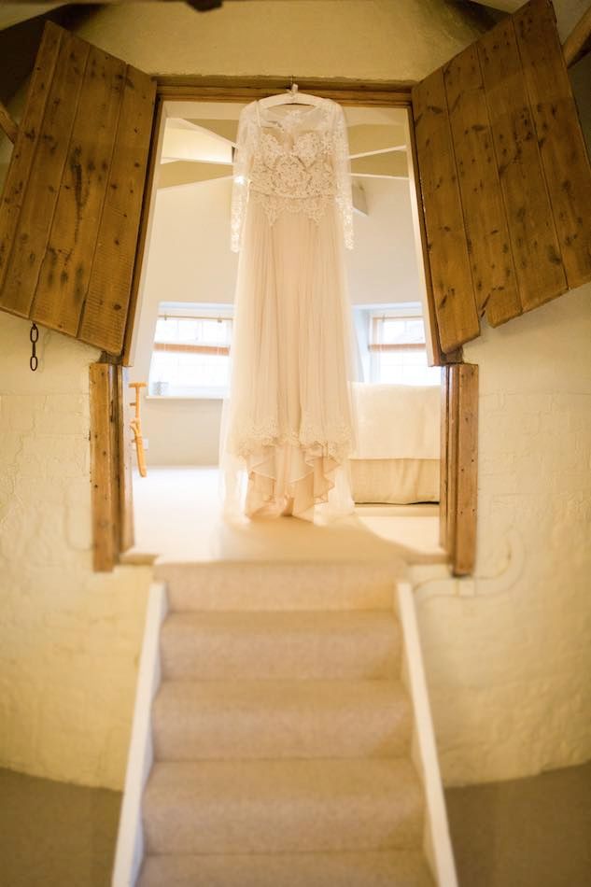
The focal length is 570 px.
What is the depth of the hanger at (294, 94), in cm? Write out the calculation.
Opposite edges: (258, 102), (323, 99)
True size ≈ 27.0 cm
Size in pixels = √((323 − 258)² + (102 − 99)²) = 65 px
Depth = focal length × true size / size in pixels = 570 × 27.0 / 65 = 236.8 cm
